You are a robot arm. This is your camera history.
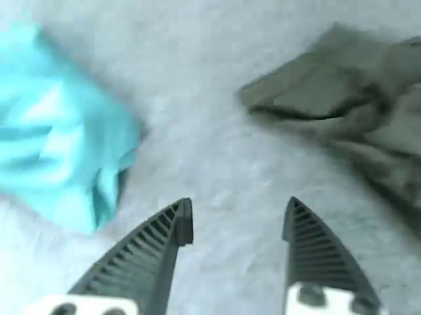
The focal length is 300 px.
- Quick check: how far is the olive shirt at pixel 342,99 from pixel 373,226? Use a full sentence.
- The 3D distance between the olive shirt at pixel 342,99 and pixel 373,226 comes to 0.116 m.
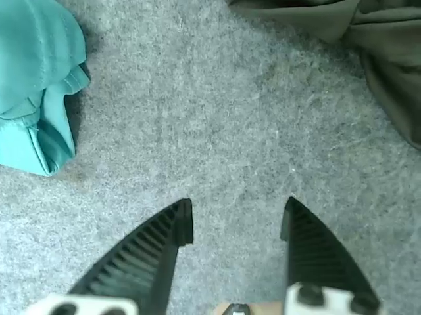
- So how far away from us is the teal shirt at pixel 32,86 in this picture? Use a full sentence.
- From the look of it, the teal shirt at pixel 32,86 is 0.180 m from the camera.
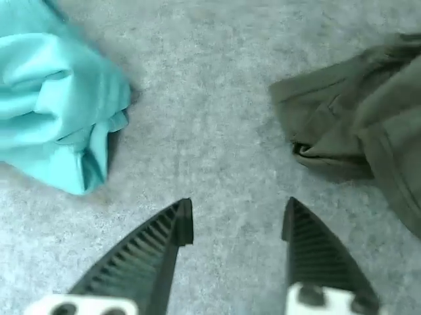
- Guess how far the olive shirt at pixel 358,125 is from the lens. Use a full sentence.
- The olive shirt at pixel 358,125 lies at roughly 0.246 m from the camera.
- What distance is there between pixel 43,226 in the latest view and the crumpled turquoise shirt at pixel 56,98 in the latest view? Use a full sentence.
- The 3D distance between pixel 43,226 in the latest view and the crumpled turquoise shirt at pixel 56,98 in the latest view comes to 0.131 m.
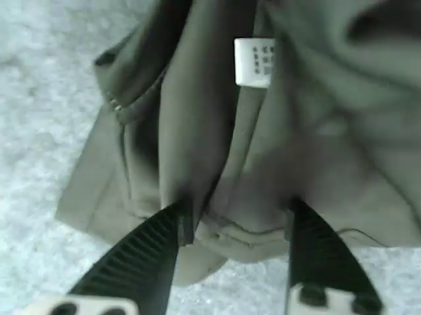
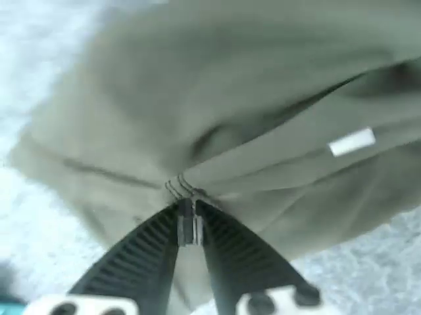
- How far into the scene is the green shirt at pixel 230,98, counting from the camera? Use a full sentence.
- The green shirt at pixel 230,98 is at a depth of 0.139 m.
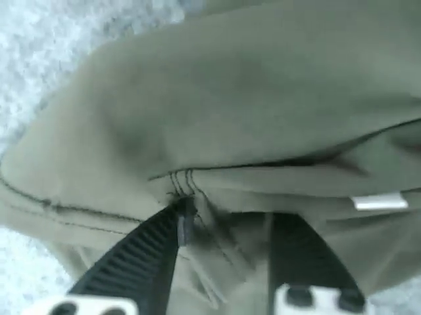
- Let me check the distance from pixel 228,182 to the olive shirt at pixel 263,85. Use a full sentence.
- The segment joining pixel 228,182 and the olive shirt at pixel 263,85 has a length of 0.036 m.
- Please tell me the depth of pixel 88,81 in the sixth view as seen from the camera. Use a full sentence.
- The scene depth at pixel 88,81 in the sixth view is 0.099 m.
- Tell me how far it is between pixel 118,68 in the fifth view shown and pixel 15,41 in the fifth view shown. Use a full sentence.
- Going straight from pixel 118,68 in the fifth view shown to pixel 15,41 in the fifth view shown covers 0.045 m.
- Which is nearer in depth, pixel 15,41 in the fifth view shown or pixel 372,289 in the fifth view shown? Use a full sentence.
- In the comparison between pixel 15,41 in the fifth view shown and pixel 372,289 in the fifth view shown, the closer to the camera is pixel 15,41 in the fifth view shown.
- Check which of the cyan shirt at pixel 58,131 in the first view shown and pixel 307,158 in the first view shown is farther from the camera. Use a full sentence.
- Between pixel 307,158 in the first view shown and the cyan shirt at pixel 58,131 in the first view shown, the one that lies farther from the camera is pixel 307,158 in the first view shown.
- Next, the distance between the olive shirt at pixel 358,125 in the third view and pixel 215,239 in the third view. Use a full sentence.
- As the crow flies, the olive shirt at pixel 358,125 in the third view to pixel 215,239 in the third view is 0.157 m.
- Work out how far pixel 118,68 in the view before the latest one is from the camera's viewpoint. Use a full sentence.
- The depth of pixel 118,68 in the view before the latest one is 0.136 m.
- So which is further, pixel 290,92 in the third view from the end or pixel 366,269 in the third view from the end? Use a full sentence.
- Measured from the camera, the farther of pixel 290,92 in the third view from the end and pixel 366,269 in the third view from the end is pixel 366,269 in the third view from the end.
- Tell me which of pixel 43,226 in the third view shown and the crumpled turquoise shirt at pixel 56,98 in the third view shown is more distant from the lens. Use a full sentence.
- Out of pixel 43,226 in the third view shown and the crumpled turquoise shirt at pixel 56,98 in the third view shown, the one further from the camera is pixel 43,226 in the third view shown.
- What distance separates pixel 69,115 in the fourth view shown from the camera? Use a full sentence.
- Measured from the camera, pixel 69,115 in the fourth view shown is 0.142 m away.
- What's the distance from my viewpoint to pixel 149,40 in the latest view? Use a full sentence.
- The distance between the lens and pixel 149,40 in the latest view is 0.095 m.
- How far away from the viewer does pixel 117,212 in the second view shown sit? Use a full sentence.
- The distance from the camera to pixel 117,212 in the second view shown is 0.243 m.
